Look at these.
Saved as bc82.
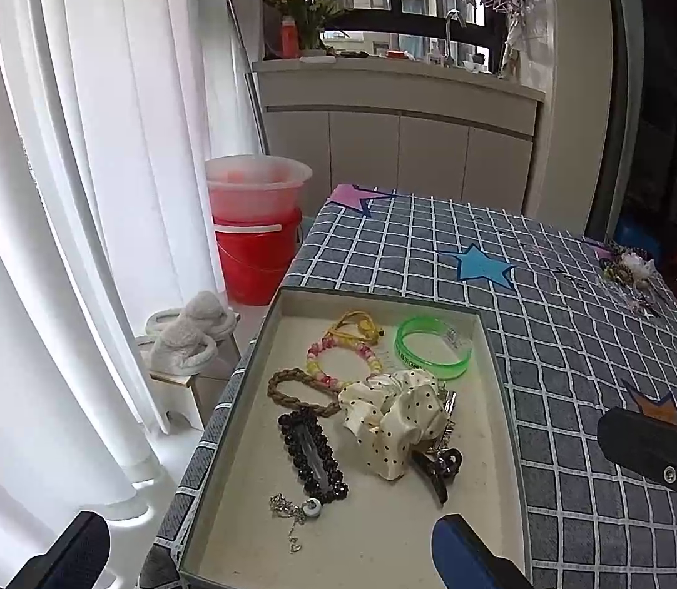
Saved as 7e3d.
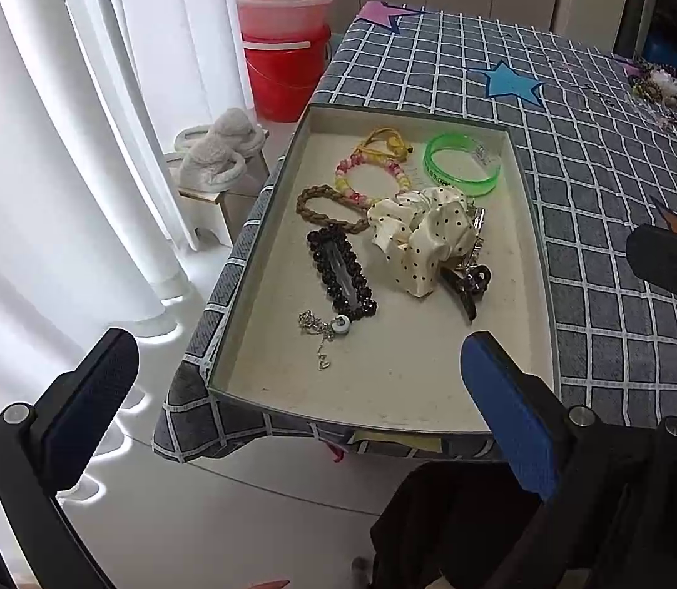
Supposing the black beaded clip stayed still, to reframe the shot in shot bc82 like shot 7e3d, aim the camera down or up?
Down.
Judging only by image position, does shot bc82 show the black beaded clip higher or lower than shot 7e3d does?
Lower.
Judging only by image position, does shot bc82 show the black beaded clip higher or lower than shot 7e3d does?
Lower.
